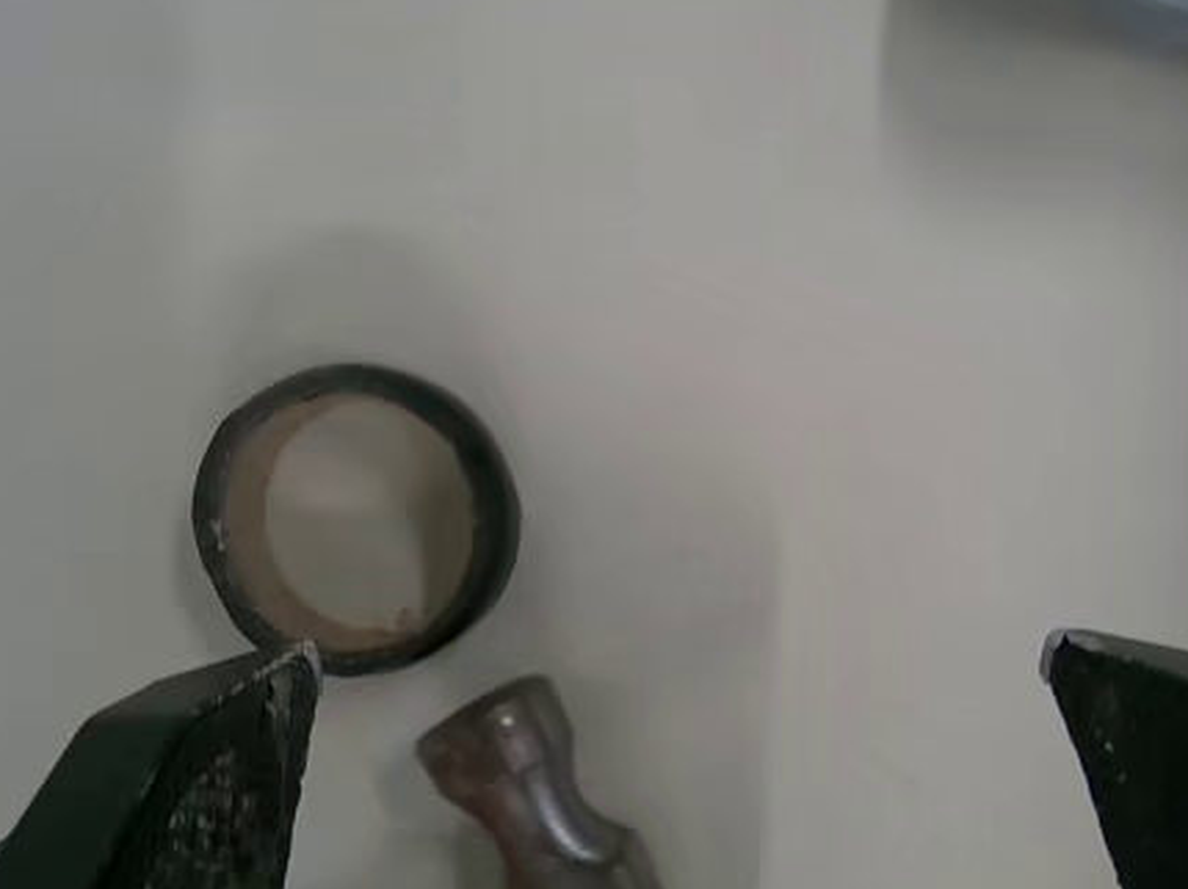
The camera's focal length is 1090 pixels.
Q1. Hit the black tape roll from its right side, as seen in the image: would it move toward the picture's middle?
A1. no

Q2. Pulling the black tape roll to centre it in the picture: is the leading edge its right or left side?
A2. right

